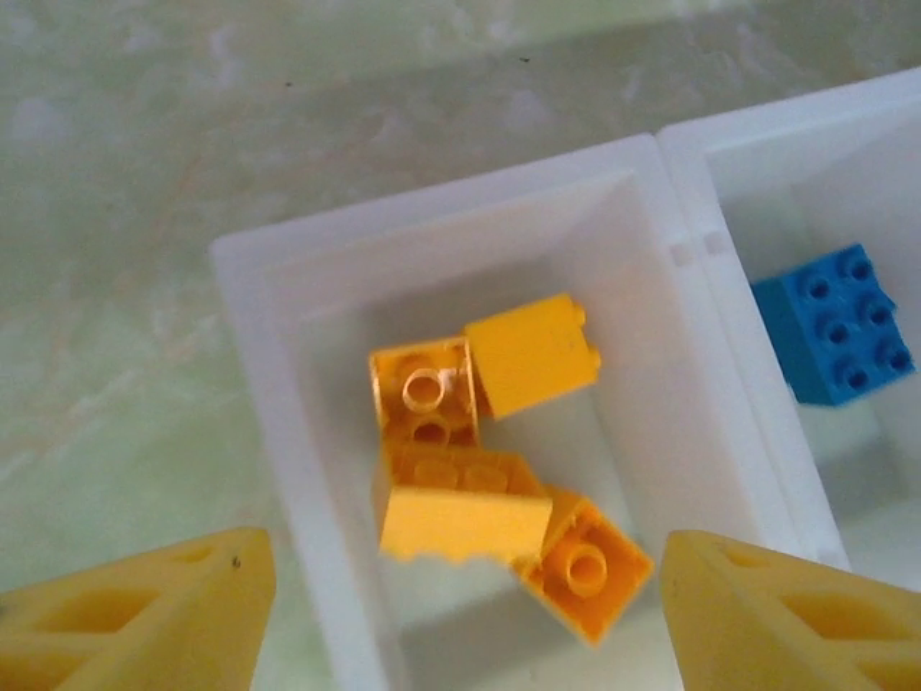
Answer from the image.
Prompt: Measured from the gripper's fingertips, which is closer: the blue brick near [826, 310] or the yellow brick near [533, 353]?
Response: The yellow brick.

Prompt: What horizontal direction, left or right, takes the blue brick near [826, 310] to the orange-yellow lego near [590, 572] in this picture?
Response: Left.

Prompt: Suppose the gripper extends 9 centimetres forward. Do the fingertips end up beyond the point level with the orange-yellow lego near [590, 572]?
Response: Yes.

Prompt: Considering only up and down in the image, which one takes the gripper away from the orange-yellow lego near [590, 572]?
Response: Up.

